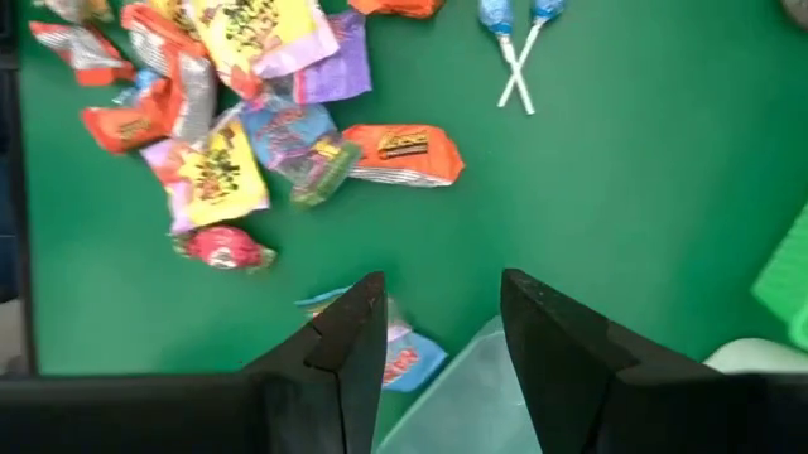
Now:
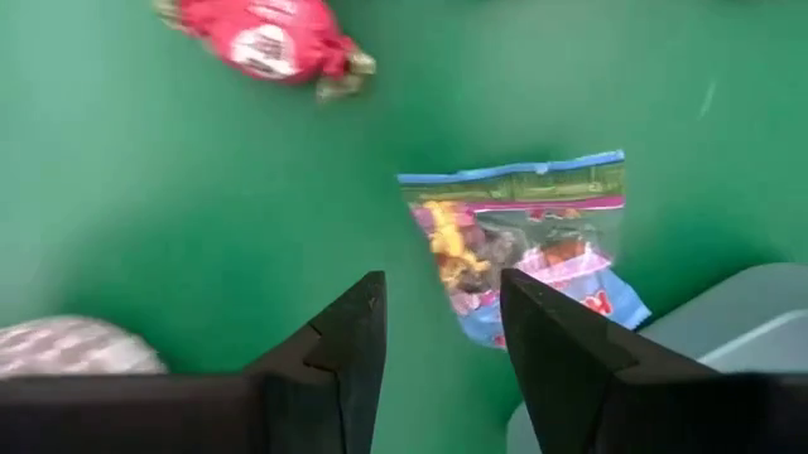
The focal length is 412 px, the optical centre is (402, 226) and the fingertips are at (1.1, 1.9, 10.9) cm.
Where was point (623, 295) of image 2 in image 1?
[425, 347]
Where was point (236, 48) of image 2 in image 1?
[210, 260]
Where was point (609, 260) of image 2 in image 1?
[410, 326]
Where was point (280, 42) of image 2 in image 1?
[227, 253]
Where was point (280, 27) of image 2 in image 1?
[226, 247]
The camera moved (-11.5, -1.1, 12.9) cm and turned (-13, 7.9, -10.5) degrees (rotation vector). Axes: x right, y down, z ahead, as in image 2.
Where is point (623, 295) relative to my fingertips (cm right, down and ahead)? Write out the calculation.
Same point in image 1: (425, 347)
Lens distortion: small
Corrected for the turn = (425, 347) rotated by (13, -7.9, 10.5) degrees = (355, 248)
Parallax in x = 355 - 623 = -268 px
Pixels from centre = 355 - 402 = -47 px
Depth = (focal length * move right - pixels from centre * move ahead) / parallax = (412 * (-11.5) - (-47) * 12.9) / (-268) = (-4738 - (-606.3)) / (-268) = -4131.7 / (-268) = 15.4 cm
Right of the camera = (x - centre x) * depth / focal length = (623 - 402) * 15.4 / 412 = 8.3 cm
Down from the camera = (y - centre y) * depth / focal length = (295 - 226) * 15.4 / 412 = 2.6 cm
Offset = (right, down, depth) - fingertips = (8.3, 2.6, 15.4) - (1.1, 1.9, 10.9) = (7.2, 0.7, 4.5) cm
Between the fingers? no
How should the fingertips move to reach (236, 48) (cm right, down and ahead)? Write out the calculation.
Same point in image 1: (210, 260)
Lens distortion: small
Corrected for the turn = (210, 260) rotated by (13, -7.9, 10.5) degrees = (137, 120)
Parallax in x = 137 - 236 = -99 px
Pixels from centre = 137 - 402 = -265 px
Depth = (focal length * move right - pixels from centre * move ahead) / parallax = (412 * (-11.5) - (-265) * 12.9) / (-99) = (-4738 - (-3418.5)) / (-99) = -1319.5 / (-99) = 13.3 cm
Right of the camera = (x - centre x) * depth / focal length = (236 - 402) * 13.3 / 412 = -5.4 cm
Down from the camera = (y - centre y) * depth / focal length = (48 - 226) * 13.3 / 412 = -5.7 cm
Offset = (right, down, depth) - fingertips = (-5.4, -5.7, 13.3) - (1.1, 1.9, 10.9) = (-6.5, -7.6, 2.4) cm
Between the fingers? no
